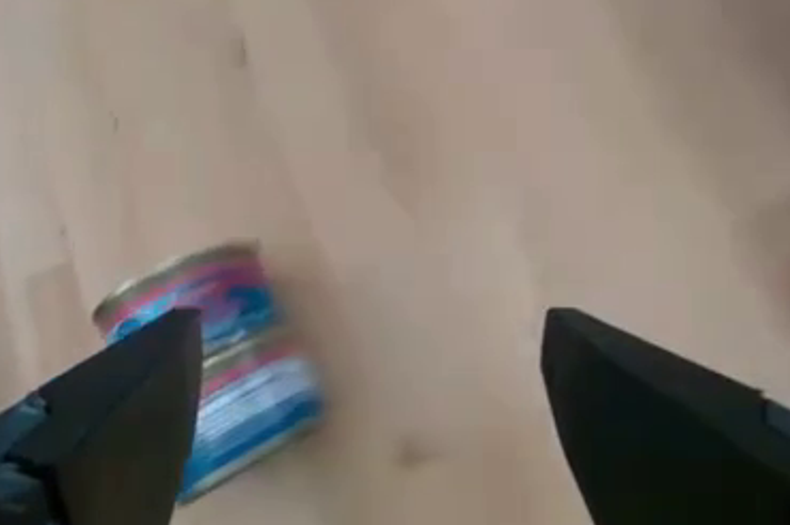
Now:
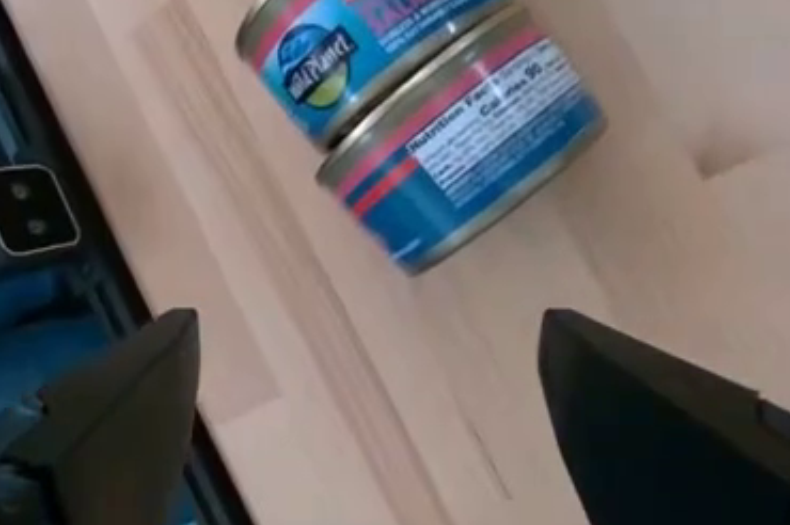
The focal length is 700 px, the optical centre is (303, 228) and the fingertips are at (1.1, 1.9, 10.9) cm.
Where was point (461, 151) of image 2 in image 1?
[222, 419]
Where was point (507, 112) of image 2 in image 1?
[255, 398]
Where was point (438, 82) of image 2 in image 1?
[217, 370]
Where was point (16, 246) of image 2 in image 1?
out of view
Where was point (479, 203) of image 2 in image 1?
[226, 457]
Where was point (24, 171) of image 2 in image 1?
out of view
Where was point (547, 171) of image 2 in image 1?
[277, 443]
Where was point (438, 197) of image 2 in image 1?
[203, 449]
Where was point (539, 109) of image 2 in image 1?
[276, 401]
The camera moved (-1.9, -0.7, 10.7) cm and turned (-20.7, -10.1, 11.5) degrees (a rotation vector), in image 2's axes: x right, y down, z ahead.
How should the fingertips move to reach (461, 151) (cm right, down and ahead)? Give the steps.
In image 1: (222, 419)
Lens distortion: small
Without the rotation = (222, 419) rotated by (20.7, 10.1, -11.5) degrees = (360, 162)
Disparity in x = 360 - 461 = -101 px
Pixels from centre = 360 - 303 = 57 px
Depth = (focal length * move right - pixels from centre * move ahead) / disparity = (700 * (-1.9) - 57 * 10.7) / (-101) = (-1330 - 609.9) / (-101) = -1939.9 / (-101) = 19.2 cm
Right of the camera = (x - centre x) * depth / focal length = (461 - 303) * 19.2 / 700 = 4.3 cm
Down from the camera = (y - centre y) * depth / focal length = (151 - 228) * 19.2 / 700 = -2.1 cm
From the fingertips = (right, down, depth) - fingertips = (4.3, -2.1, 19.2) - (1.1, 1.9, 10.9) = (3.2, -4.0, 8.3) cm
Is that point where the fingertips would close? no
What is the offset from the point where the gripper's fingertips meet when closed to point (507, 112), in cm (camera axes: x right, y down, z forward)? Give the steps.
In image 1: (255, 398)
Lens distortion: small
Without the rotation = (255, 398) rotated by (20.7, 10.1, -11.5) degrees = (388, 136)
Disparity in x = 388 - 507 = -119 px
Pixels from centre = 388 - 303 = 85 px
Depth = (focal length * move right - pixels from centre * move ahead) / disparity = (700 * (-1.9) - 85 * 10.7) / (-119) = (-1330 - 909.5) / (-119) = -2239.5 / (-119) = 18.8 cm
Right of the camera = (x - centre x) * depth / focal length = (507 - 303) * 18.8 / 700 = 5.5 cm
Down from the camera = (y - centre y) * depth / focal length = (112 - 228) * 18.8 / 700 = -3.1 cm
From the fingertips = (right, down, depth) - fingertips = (5.5, -3.1, 18.8) - (1.1, 1.9, 10.9) = (4.4, -5.0, 7.9) cm
Is that point where the fingertips would close? no
